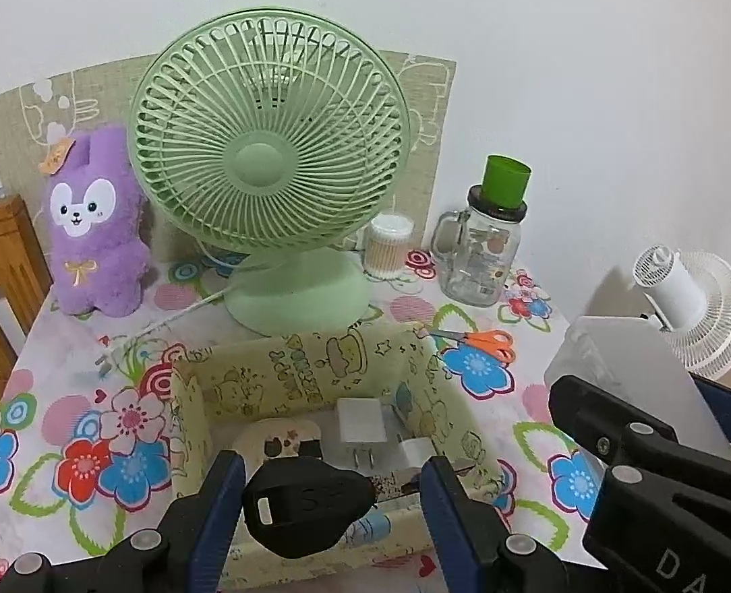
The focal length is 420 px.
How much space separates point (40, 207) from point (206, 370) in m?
0.396

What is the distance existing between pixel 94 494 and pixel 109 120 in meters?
0.418

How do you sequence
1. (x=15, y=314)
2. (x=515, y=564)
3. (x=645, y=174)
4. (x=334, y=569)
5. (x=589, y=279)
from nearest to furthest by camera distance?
(x=515, y=564)
(x=334, y=569)
(x=15, y=314)
(x=645, y=174)
(x=589, y=279)

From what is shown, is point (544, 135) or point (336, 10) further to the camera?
point (544, 135)

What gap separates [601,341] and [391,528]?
0.151 m

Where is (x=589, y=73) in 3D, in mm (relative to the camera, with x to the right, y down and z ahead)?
(351, -357, 510)

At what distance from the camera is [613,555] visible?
0.063 metres

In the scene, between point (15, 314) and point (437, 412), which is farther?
point (15, 314)

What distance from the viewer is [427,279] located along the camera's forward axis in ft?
1.862

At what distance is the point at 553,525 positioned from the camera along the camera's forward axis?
302 millimetres

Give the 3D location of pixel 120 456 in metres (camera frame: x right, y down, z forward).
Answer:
(-0.219, 0.138, 0.303)

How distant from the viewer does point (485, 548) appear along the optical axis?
2.68 inches

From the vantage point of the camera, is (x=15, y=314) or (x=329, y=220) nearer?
(x=329, y=220)

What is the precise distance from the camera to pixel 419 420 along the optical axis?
0.330 meters

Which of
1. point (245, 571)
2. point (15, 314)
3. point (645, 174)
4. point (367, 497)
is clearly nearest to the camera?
point (367, 497)

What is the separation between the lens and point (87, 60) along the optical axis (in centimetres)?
34.6

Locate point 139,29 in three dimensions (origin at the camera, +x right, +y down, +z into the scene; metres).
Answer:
(-0.241, -0.318, 0.348)

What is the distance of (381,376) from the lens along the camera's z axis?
1.166 ft

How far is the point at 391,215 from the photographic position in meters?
0.547

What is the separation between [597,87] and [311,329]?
57.9cm

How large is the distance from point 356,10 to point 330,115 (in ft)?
0.852

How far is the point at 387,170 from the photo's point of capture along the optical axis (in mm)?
325

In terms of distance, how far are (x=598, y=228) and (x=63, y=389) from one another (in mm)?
885
